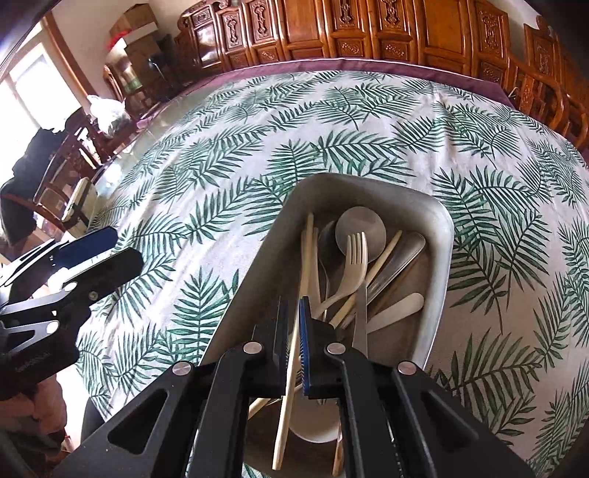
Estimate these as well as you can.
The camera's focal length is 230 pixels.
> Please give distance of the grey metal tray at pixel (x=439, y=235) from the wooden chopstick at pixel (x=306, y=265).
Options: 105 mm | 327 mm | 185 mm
105 mm
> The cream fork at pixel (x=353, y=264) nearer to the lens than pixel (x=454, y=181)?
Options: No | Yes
Yes
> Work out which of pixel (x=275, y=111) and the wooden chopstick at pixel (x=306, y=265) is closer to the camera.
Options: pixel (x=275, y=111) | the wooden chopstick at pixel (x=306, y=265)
the wooden chopstick at pixel (x=306, y=265)
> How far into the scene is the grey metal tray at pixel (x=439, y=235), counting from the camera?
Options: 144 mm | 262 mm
144 mm
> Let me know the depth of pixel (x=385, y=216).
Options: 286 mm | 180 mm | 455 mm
180 mm
